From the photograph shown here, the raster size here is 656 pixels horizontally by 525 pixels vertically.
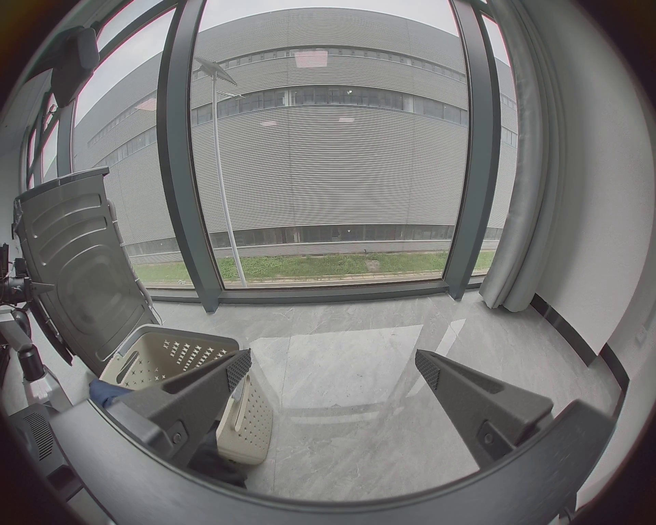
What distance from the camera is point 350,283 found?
1058 millimetres

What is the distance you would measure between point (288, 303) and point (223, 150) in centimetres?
86.5

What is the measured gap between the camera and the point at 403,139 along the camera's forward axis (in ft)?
2.298

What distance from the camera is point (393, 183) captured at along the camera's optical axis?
2.630ft

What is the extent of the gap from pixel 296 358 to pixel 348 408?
289mm

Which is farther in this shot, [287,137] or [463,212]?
[463,212]

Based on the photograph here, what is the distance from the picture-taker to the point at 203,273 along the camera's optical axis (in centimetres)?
83.0

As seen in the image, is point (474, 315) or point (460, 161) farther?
point (474, 315)

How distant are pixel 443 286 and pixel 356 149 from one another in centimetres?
95.2

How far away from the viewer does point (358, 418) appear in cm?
45.8

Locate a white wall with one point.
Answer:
[602,226]

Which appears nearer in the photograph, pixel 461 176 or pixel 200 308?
pixel 461 176

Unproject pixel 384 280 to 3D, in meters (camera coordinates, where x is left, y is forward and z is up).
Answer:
(-0.343, 1.069, -0.114)

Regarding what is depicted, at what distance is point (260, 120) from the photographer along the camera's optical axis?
2.069 feet

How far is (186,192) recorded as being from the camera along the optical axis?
67.3cm

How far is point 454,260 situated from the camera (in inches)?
37.80

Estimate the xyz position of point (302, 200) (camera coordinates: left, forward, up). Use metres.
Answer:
(0.124, 0.820, 0.296)

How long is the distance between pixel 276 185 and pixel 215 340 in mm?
687
